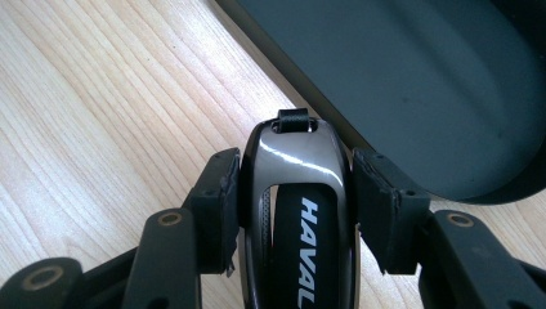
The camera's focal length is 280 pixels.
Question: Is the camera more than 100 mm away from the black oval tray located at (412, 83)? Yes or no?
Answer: yes

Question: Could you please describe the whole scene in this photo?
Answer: A black gripper holds a glossy dark key fob marked HAVAL between its two jaws. Beneath it is a light wood-grain surface, and a dark tray with a raised rim and a rounded corner sits at the upper right.

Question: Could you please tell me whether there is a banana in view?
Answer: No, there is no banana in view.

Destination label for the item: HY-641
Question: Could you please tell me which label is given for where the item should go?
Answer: The item should go to the place labelled HY-641.

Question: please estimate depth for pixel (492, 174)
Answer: About 179 mm from the camera.

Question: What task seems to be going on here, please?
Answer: Moving a key fob with a gripper

